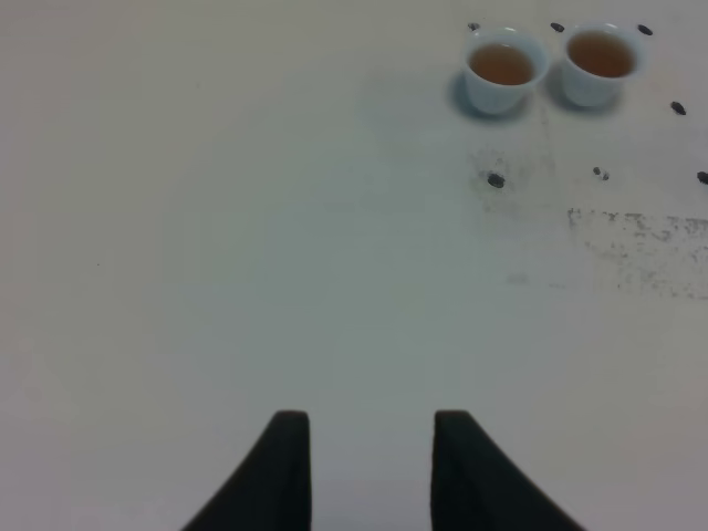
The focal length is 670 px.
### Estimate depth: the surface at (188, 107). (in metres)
0.455 m

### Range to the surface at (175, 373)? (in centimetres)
36.0 cm

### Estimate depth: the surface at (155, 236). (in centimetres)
40.2 cm

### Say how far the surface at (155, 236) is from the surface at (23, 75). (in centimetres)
16.2 cm

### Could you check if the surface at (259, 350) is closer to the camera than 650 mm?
Yes

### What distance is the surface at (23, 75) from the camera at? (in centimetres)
45.7 cm

